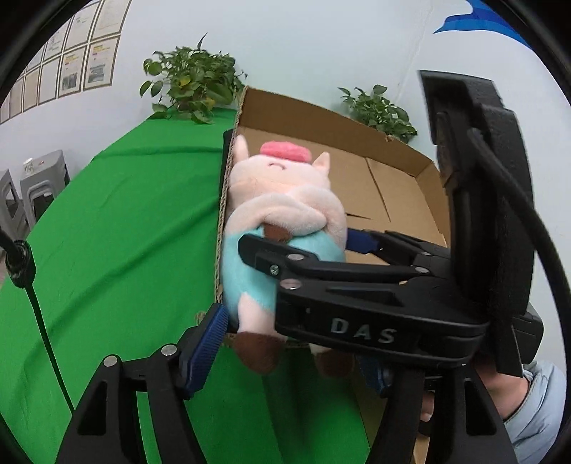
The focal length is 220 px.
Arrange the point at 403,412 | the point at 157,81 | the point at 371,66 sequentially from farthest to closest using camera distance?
the point at 371,66, the point at 157,81, the point at 403,412

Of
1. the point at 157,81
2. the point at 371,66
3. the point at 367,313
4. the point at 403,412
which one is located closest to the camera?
the point at 403,412

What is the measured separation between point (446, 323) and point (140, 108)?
1335 millimetres

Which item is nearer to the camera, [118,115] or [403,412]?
[403,412]

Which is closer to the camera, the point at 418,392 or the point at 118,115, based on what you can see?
the point at 418,392

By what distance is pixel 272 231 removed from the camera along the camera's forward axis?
128 mm

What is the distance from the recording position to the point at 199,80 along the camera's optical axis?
653 mm

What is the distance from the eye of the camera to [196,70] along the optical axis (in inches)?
24.20

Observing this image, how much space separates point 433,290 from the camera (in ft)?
0.240

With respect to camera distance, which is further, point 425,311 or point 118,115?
point 118,115

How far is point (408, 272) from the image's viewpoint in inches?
3.43

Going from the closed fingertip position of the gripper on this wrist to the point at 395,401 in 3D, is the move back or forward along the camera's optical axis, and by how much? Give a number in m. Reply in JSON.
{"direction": "back", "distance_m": 0.083}

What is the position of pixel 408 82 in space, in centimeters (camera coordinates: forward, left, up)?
(81.6, -67.6, 90.8)

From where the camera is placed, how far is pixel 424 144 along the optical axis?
91.8cm

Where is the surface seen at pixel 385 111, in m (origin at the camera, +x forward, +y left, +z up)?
(0.916, -0.523, 0.716)

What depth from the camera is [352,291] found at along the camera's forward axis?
75 mm

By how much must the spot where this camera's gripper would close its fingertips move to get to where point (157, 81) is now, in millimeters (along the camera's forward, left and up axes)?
(528, 584, 790)

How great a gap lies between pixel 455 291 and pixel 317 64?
1.173m

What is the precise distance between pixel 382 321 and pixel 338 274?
3.0 centimetres

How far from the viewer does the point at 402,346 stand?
0.059m

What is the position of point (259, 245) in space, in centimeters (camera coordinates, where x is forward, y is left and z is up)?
(11.1, 1.4, 0.1)

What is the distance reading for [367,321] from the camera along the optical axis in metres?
0.063

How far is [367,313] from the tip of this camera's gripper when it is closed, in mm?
74

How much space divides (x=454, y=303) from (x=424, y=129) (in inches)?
50.14

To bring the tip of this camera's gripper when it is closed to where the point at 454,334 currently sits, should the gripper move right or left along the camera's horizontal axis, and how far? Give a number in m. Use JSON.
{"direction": "right", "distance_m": 0.053}

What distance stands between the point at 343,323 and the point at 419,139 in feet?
4.159

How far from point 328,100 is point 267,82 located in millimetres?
329
